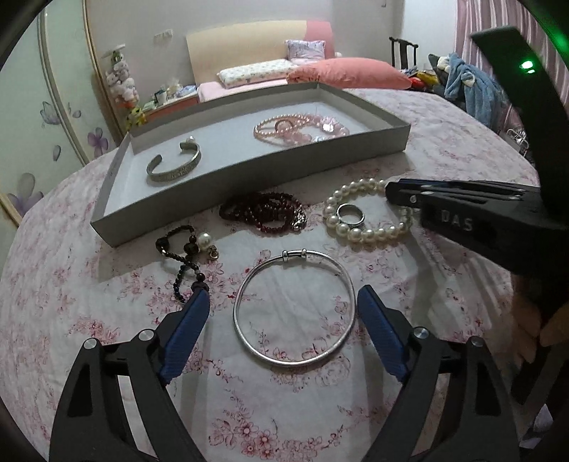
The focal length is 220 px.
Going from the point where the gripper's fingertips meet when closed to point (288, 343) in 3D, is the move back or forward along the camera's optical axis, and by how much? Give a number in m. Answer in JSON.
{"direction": "back", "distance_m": 0.024}

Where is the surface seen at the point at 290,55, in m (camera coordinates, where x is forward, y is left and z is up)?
(1.634, -0.064, 1.704)

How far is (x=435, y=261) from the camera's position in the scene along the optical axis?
5.10 inches

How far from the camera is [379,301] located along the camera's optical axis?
0.090 meters

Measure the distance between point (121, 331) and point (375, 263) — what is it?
0.180 meters

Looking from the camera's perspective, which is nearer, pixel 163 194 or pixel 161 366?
pixel 161 366

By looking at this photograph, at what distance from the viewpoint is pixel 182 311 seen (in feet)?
0.285

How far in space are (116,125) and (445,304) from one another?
95.47 inches

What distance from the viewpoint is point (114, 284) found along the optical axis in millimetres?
132

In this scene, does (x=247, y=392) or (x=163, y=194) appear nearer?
(x=247, y=392)

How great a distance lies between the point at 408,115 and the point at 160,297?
42.4cm

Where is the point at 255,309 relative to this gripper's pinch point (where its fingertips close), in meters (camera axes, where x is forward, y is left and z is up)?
(-0.010, 0.016, -0.011)

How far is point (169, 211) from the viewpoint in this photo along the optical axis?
156 millimetres

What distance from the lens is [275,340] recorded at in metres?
0.108

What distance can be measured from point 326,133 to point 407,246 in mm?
166

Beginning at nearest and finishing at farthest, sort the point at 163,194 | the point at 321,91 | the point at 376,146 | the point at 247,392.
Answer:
the point at 247,392, the point at 163,194, the point at 376,146, the point at 321,91

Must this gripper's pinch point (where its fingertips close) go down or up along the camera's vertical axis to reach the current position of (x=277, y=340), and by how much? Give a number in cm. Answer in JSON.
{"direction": "down", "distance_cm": 2.4}

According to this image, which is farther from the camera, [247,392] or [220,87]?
[220,87]

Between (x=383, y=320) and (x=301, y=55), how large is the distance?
7.630ft

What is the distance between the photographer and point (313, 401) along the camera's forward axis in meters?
0.086

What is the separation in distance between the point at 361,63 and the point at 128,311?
4.951 feet

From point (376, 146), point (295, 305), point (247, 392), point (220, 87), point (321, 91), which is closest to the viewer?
point (247, 392)

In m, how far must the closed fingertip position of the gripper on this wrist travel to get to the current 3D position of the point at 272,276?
0.010

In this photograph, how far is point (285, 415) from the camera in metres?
0.081

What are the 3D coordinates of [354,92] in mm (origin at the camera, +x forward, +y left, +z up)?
(368, -144, 283)

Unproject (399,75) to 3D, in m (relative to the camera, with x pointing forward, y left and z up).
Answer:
(0.983, -0.737, 0.991)

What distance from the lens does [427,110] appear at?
0.333 metres
